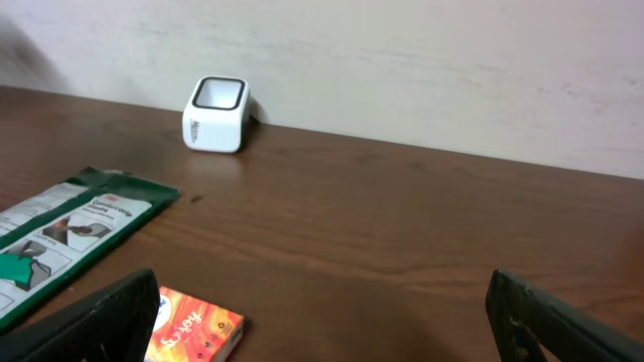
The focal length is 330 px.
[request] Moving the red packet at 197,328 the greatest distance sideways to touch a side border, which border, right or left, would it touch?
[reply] right
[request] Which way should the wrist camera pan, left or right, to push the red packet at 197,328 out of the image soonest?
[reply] right
